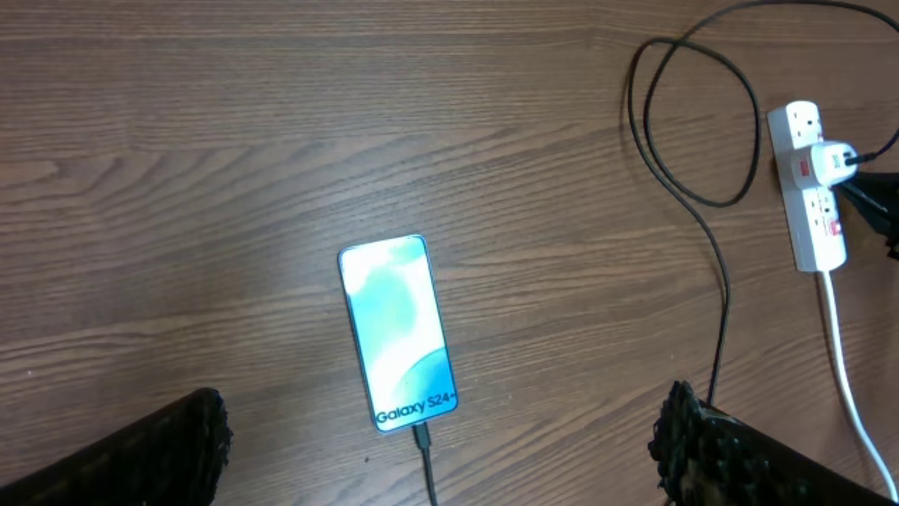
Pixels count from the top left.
**is the phone over 1 inch wide
A) No
B) Yes**
B

**What size is the phone along its longest edge?
A) 3.1 inches
B) 6.2 inches
C) 1.6 inches
D) 0.8 inches**
B

**Tell me the distance from the viewpoint to the phone.
A) 15.3 inches
B) 30.2 inches
C) 21.5 inches
D) 10.9 inches**
A

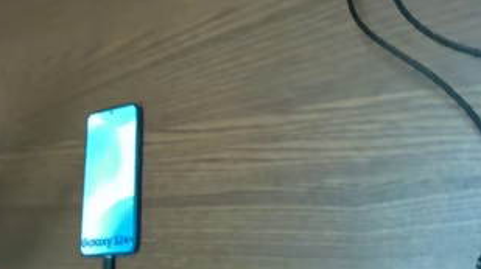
**Tell me the distance from the viewpoint to the phone.
A) 42.5 inches
B) 11.1 inches
C) 21.7 inches
D) 5.7 inches**
C

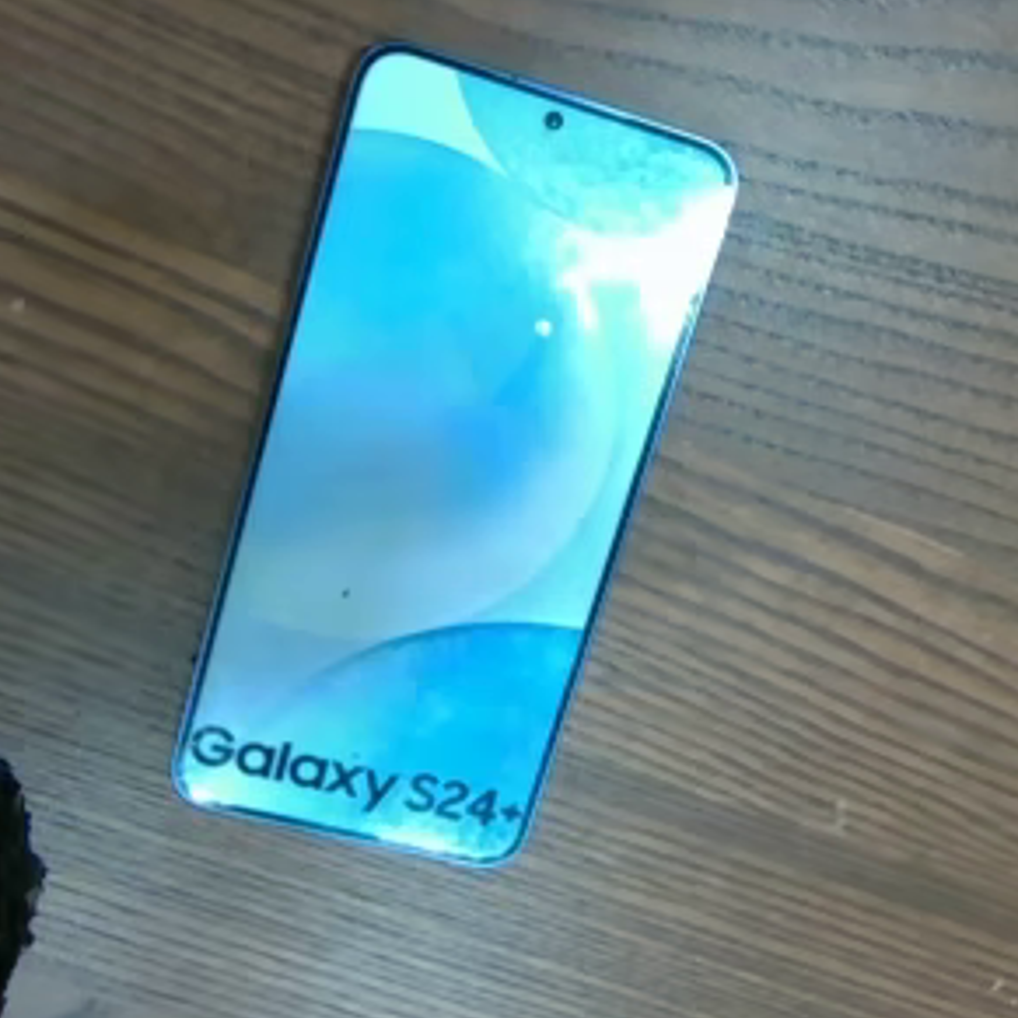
**Tell me the distance from the viewpoint to the phone.
A) 5.7 inches
B) 8.5 inches**
B

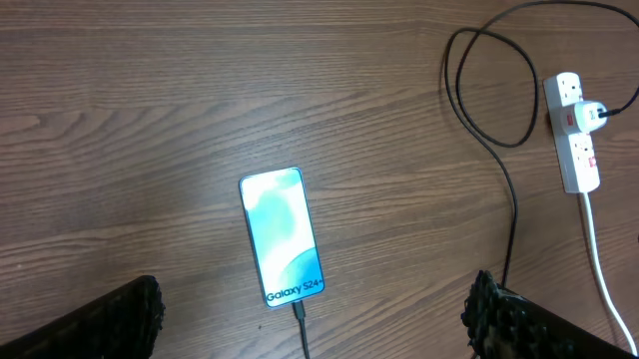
**Tell me the distance from the viewpoint to the phone.
A) 24.4 inches
B) 15.3 inches
C) 38.9 inches
D) 9.6 inches**
B

